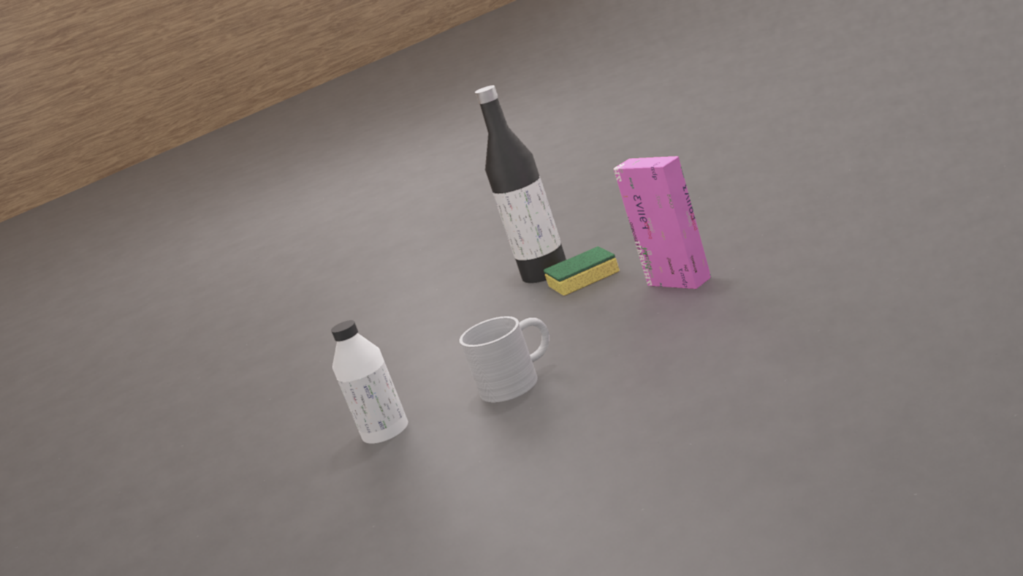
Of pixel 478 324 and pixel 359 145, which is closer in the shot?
pixel 478 324

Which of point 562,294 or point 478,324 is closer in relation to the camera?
point 478,324

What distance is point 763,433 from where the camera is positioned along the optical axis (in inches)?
41.27

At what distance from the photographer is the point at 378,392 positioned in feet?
4.205

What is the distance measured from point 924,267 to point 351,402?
0.705m

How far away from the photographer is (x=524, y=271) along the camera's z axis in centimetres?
164.2

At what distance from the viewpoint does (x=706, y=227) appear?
63.98 inches

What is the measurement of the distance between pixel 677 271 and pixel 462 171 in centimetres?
112.1

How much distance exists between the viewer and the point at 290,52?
4.882 metres

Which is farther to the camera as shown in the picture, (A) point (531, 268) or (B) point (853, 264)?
(A) point (531, 268)

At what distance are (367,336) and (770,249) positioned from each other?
62.3cm

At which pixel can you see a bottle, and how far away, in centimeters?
[367, 385], 127.4 centimeters

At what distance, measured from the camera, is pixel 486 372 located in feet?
4.216

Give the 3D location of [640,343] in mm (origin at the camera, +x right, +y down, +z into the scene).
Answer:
(160, 69, 1325)

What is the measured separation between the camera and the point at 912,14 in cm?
250.0

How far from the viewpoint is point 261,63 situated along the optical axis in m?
4.793

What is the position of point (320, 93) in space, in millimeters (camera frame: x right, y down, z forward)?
(-842, -858, 4690)

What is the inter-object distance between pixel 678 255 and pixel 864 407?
0.432 m
